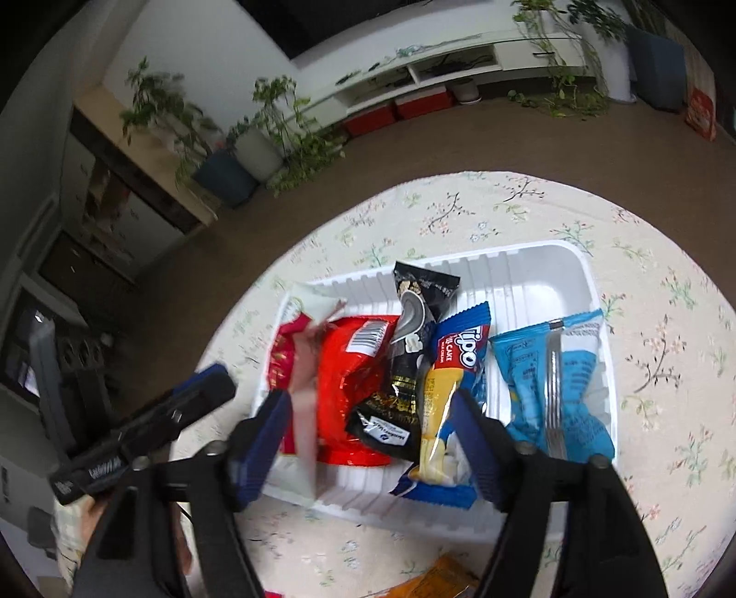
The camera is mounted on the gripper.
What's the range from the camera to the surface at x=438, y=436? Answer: around 148mm
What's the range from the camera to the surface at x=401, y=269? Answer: around 218mm
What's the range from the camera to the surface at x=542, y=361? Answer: around 129mm
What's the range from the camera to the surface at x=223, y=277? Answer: around 1658mm
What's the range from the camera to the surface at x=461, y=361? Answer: around 161mm
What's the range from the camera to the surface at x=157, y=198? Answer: around 2156mm
